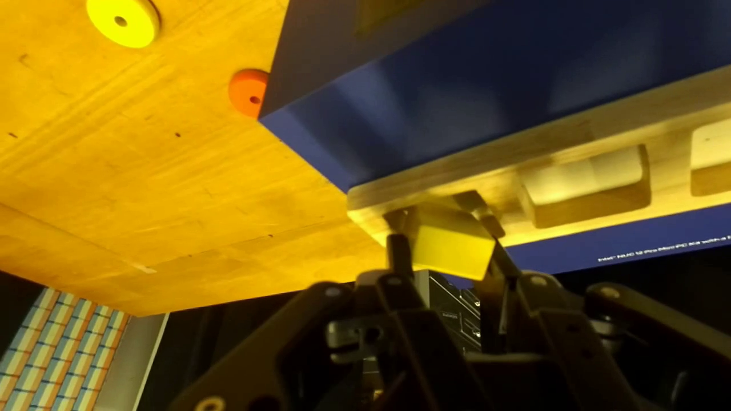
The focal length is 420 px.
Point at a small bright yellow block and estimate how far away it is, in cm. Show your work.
Pixel: (453, 243)
Endpoints: (404, 230), (493, 251)
Apparent span = sqrt((493 - 404)**2 + (251 - 230)**2) = 91 px
Actual span ~ 3.4 cm
Distance from the camera = focal length * actual span / apparent span = 420 * 3.4 / 91 = 15.7 cm
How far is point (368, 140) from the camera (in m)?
0.150
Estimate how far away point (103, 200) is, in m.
0.441
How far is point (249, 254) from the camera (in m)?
0.533
